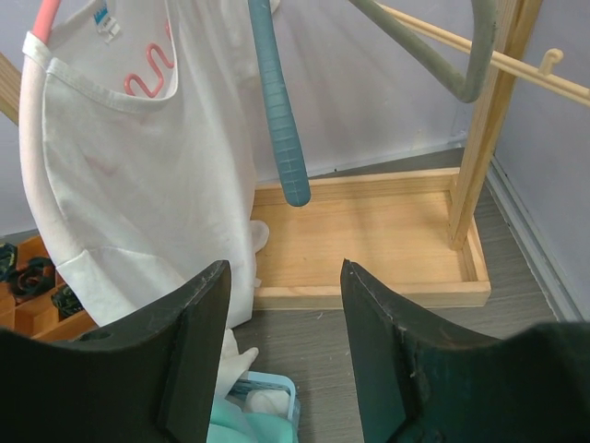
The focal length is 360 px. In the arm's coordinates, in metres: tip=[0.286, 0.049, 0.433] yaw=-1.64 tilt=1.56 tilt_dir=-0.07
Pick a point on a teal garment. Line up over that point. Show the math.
Teal garment: at (230, 425)
Going straight down, the gripper lands at: (363, 439)
Gap right in the image ~ -0.126 m
Gap up in the image ~ -0.005 m (measured parallel to the ground, though from here the point appears above the landing spot)
Image right, in the arm's axes = (cos(yaw), sin(yaw)) = (cos(-1.64), sin(-1.64)) = (-0.069, -0.998)
Image up, in the arm's axes = (-sin(yaw), cos(yaw)) = (0.998, -0.069)
Move = gap right * image right + gap up * image up = -0.126 * (-0.069, -0.998) + (-0.005) * (0.998, -0.069) = (0.004, 0.126) m
Goal = tip + move = (0.286, 0.049) + (0.004, 0.126) = (0.290, 0.175) m
Distance to move = sqrt(0.004**2 + 0.126**2) = 0.126 m
Lined up before moving (within 0.02 m)? 0.126 >= 0.02, so no
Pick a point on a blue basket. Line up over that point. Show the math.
Blue basket: at (253, 380)
Going straight down, the gripper lands at: (363, 439)
Gap right in the image ~ -0.126 m
Gap up in the image ~ 0.058 m
Image right, in the arm's axes = (cos(yaw), sin(yaw)) = (cos(-1.64), sin(-1.64)) = (-0.069, -0.998)
Image up, in the arm's axes = (-sin(yaw), cos(yaw)) = (0.998, -0.069)
Move = gap right * image right + gap up * image up = -0.126 * (-0.069, -0.998) + 0.058 * (0.998, -0.069) = (0.067, 0.122) m
Goal = tip + move = (0.286, 0.049) + (0.067, 0.122) = (0.353, 0.171) m
Distance to move = sqrt(0.067**2 + 0.122**2) = 0.139 m
Lined up before moving (within 0.02 m)? 0.139 >= 0.02, so no
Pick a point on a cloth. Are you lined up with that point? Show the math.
Cloth: at (140, 184)
Going straight down, the gripper lands at: (363, 439)
Gap right in the image ~ -0.165 m
Gap up in the image ~ 0.170 m
Image right, in the arm's axes = (cos(yaw), sin(yaw)) = (cos(-1.64), sin(-1.64)) = (-0.069, -0.998)
Image up, in the arm's axes = (-sin(yaw), cos(yaw)) = (0.998, -0.069)
Move = gap right * image right + gap up * image up = -0.165 * (-0.069, -0.998) + 0.170 * (0.998, -0.069) = (0.181, 0.153) m
Goal = tip + move = (0.286, 0.049) + (0.181, 0.153) = (0.467, 0.202) m
Distance to move = sqrt(0.181**2 + 0.153**2) = 0.237 m
Lined up (within 0.02 m)? 0.237 >= 0.02, so no
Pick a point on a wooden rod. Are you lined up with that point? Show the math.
Wooden rod: at (521, 31)
Going straight down, the gripper lands at: (363, 439)
Gap right in the image ~ 0.185 m
Gap up in the image ~ 0.225 m
Image right, in the arm's axes = (cos(yaw), sin(yaw)) = (cos(-1.64), sin(-1.64)) = (-0.069, -0.998)
Image up, in the arm's axes = (-sin(yaw), cos(yaw)) = (0.998, -0.069)
Move = gap right * image right + gap up * image up = 0.185 * (-0.069, -0.998) + 0.225 * (0.998, -0.069) = (0.212, -0.200) m
Goal = tip + move = (0.286, 0.049) + (0.212, -0.200) = (0.498, -0.151) m
Distance to move = sqrt(0.212**2 + (-0.200)**2) = 0.291 m
Lined up (within 0.02 m)? 0.291 >= 0.02, so no
